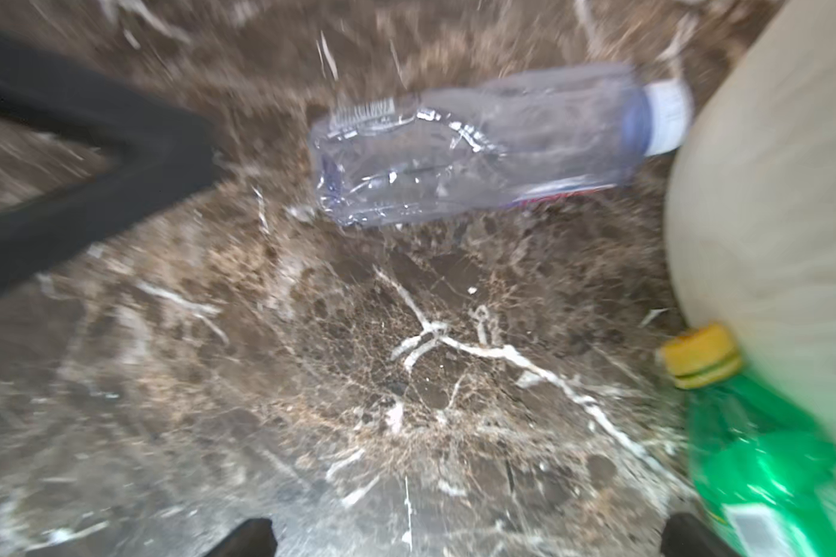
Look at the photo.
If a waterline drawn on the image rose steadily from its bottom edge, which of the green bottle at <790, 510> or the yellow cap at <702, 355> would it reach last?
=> the yellow cap
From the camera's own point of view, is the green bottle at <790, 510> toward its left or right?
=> right
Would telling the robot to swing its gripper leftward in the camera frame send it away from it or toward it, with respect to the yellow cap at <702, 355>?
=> away from it
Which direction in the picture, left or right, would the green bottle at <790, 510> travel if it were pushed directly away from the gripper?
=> right
